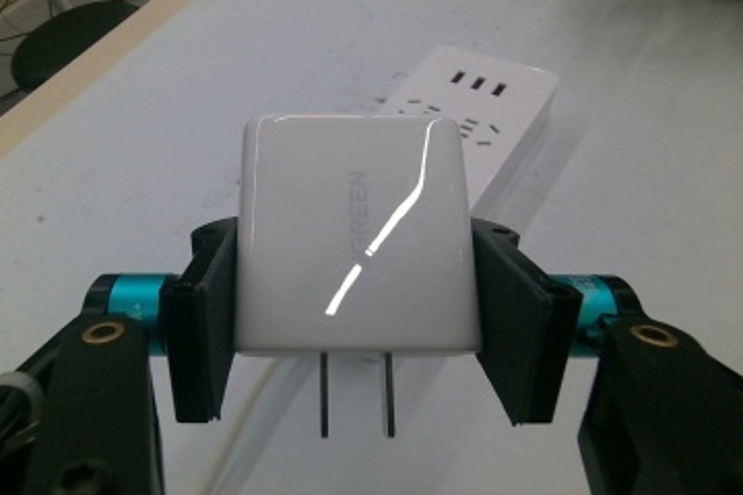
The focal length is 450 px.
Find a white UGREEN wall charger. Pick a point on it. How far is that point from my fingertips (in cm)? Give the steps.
Where the fingertips would meet: pixel (347, 276), depth: about 11.4 cm
White UGREEN wall charger: pixel (356, 283), depth: about 9.3 cm
Forward = object depth - fingertip depth = 9.3 - 11.4 = -2.1 cm
Right of the fingertips: about 0.0 cm
Down from the fingertips: about 0.0 cm
Total distance = sqrt(forward^2 + right^2 + down^2) = sqrt((-2.1)^2 + 0.0^2 + 0.0^2) = 2.1 cm
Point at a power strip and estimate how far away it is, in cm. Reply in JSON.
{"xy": [475, 87], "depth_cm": 28.6}
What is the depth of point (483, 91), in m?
0.28
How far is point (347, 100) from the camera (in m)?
0.34
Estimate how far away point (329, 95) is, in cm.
35.0
